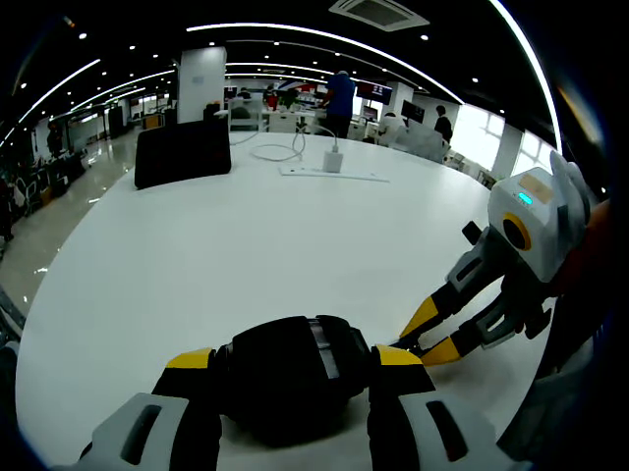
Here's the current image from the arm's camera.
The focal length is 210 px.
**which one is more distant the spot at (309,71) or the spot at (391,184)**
spot at (309,71)

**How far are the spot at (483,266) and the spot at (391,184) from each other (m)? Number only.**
0.418

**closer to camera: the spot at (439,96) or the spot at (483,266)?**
spot at (483,266)

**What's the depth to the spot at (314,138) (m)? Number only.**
0.829

